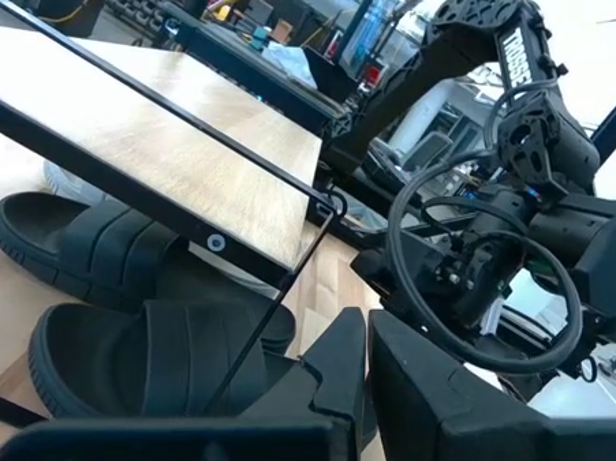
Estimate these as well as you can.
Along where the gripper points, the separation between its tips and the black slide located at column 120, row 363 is 4.1 inches.
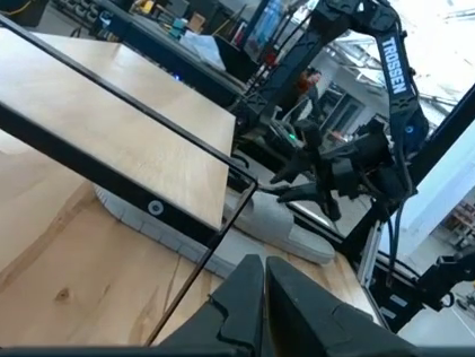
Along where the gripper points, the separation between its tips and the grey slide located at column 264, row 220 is 14.8 inches.
